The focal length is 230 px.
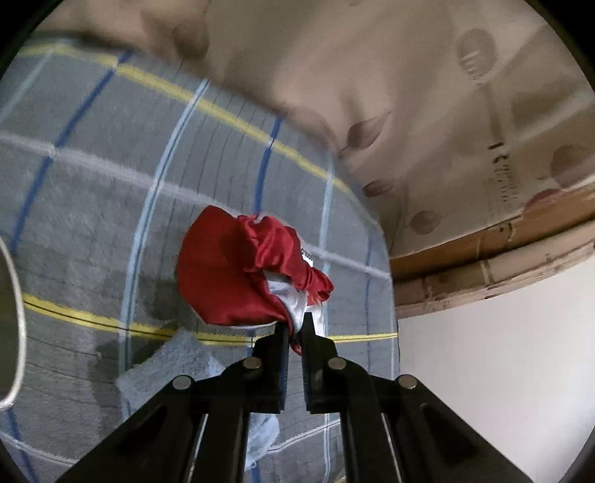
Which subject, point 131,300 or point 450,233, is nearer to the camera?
point 131,300

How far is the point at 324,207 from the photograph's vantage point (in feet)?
0.954

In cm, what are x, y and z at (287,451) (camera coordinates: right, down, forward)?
(-0.6, 18.9, 16.0)

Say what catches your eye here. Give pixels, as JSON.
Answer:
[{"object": "red cloth", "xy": [241, 267]}, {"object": "checked bedspread", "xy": [93, 185]}]

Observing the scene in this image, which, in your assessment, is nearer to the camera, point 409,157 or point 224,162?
point 224,162

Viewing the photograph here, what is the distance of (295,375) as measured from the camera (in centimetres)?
19.8

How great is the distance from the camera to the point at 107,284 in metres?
0.108

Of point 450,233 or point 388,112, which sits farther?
point 450,233

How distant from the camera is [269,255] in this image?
0.106 meters

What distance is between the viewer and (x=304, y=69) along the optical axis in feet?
0.624

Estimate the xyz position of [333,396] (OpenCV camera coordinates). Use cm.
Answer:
(1.3, 4.7, 6.5)

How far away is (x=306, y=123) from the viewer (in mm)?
278

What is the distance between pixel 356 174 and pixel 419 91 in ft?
0.657

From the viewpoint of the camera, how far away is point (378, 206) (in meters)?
0.515

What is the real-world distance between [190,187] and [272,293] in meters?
0.122

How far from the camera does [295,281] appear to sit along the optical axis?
10.7cm

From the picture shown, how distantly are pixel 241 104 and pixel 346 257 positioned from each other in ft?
0.775

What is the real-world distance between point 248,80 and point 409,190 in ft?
1.300
